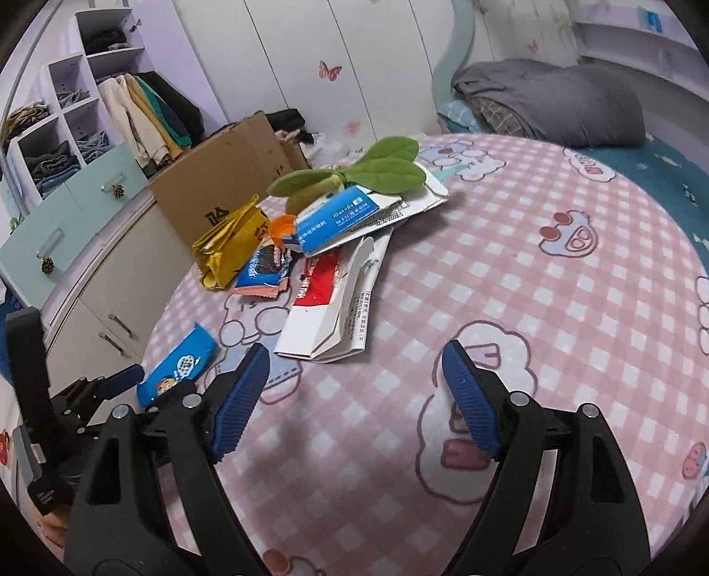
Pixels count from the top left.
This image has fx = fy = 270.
Quick one: depth of the bed at 509,275, in cm?
15.6 centimeters
camera to the surface at 340,97 distance pls
[cm]
121.4 centimeters
Camera-wise, the surface at 315,375 or the surface at 349,154, which is closer?
The surface at 315,375
Which would the camera see as farther away: the surface at 130,268 or the surface at 344,112?
The surface at 344,112
Depth of the surface at 315,287 from the viewer, in cm?
19.4 centimeters
